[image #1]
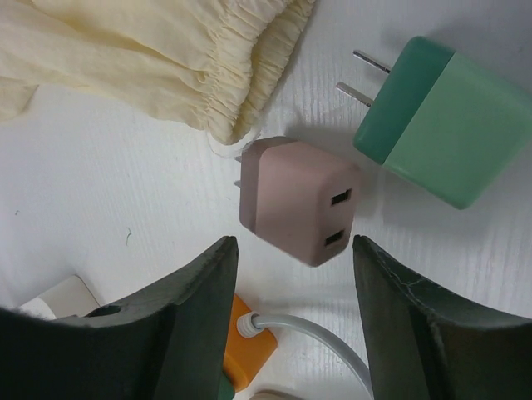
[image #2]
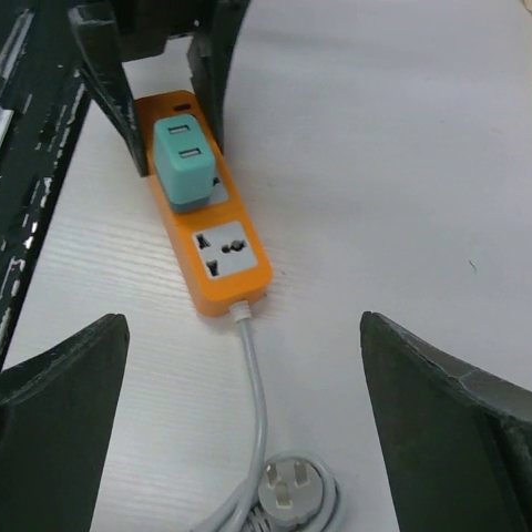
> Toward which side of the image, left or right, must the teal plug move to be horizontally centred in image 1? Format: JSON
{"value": "left"}
